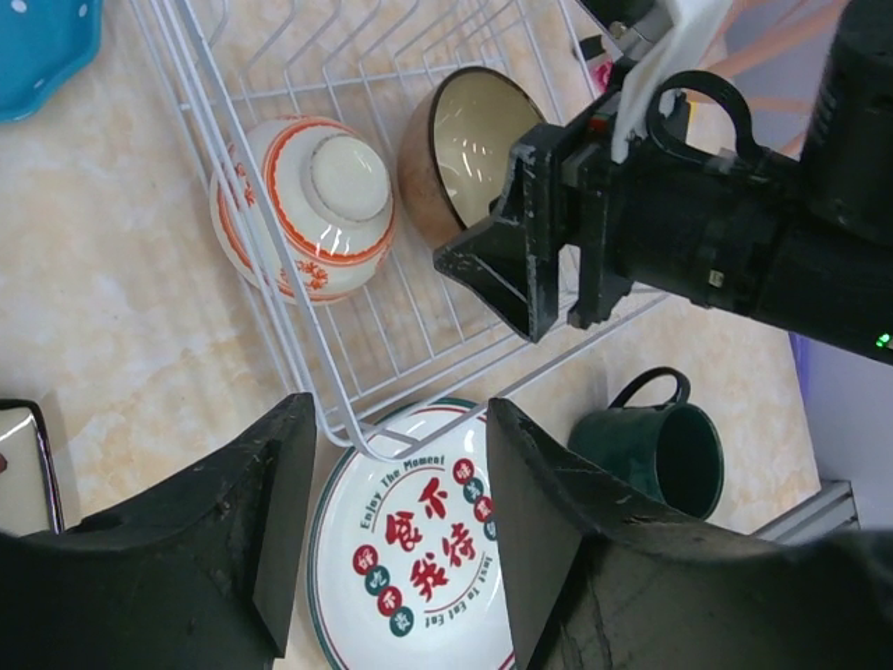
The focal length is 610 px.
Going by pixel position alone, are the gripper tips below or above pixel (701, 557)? Above.
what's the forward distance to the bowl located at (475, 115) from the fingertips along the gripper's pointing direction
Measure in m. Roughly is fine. Approximately 0.28 m.
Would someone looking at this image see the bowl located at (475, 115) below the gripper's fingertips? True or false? False.
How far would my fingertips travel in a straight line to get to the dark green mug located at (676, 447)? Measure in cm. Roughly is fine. Approximately 41 cm.
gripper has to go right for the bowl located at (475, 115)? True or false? True.
